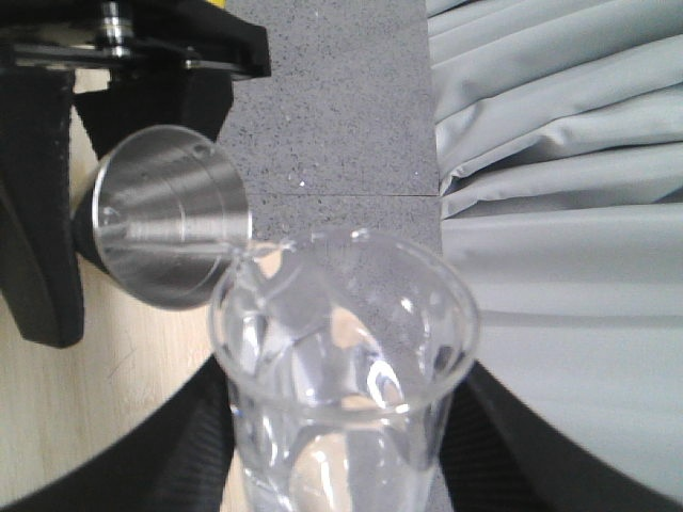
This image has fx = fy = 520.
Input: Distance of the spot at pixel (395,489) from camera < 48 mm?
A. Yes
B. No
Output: B.
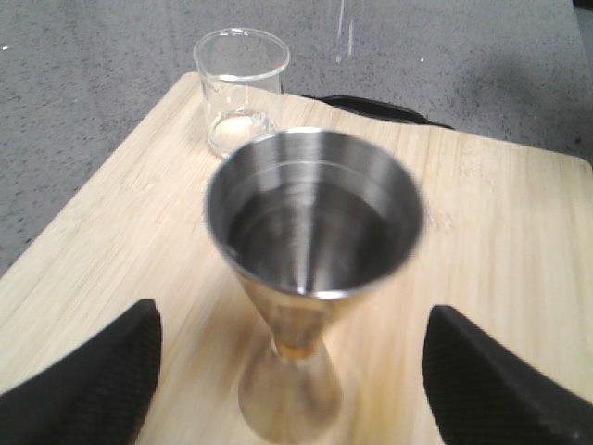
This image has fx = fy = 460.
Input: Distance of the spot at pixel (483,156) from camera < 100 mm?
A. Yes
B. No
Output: B.
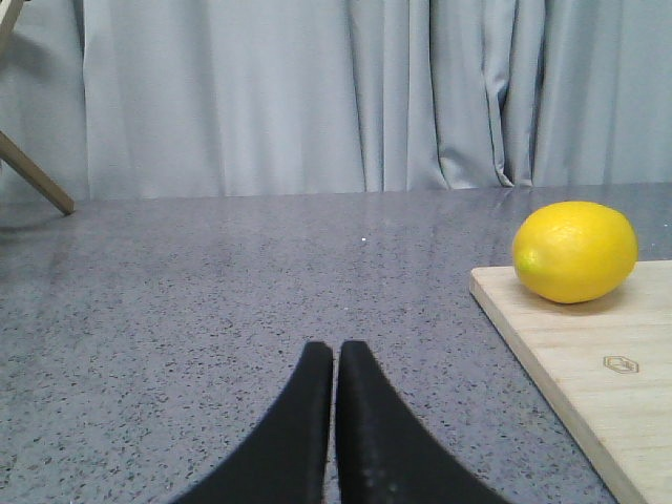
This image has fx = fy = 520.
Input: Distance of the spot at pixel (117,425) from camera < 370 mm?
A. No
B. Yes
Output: B.
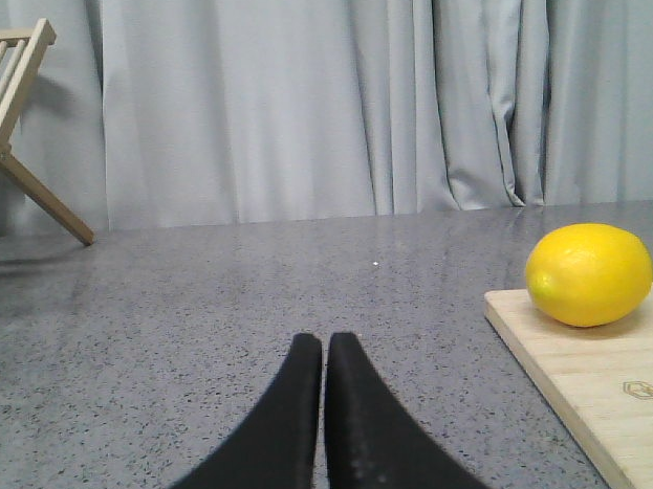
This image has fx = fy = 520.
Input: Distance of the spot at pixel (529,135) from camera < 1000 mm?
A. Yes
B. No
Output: A.
